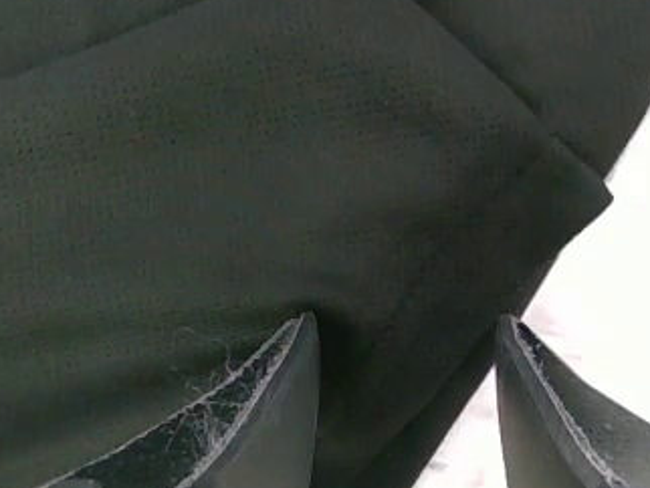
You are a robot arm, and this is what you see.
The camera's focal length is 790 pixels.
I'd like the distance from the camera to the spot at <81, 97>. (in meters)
About 0.15 meters from the camera.
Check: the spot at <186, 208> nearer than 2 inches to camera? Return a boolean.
False
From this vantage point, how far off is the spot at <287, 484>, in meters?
It's roughly 0.11 meters from the lens.
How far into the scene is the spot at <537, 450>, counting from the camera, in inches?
4 inches from the camera.
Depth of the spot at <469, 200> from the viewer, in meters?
Maybe 0.15 meters.
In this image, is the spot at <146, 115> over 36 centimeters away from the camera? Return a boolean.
False
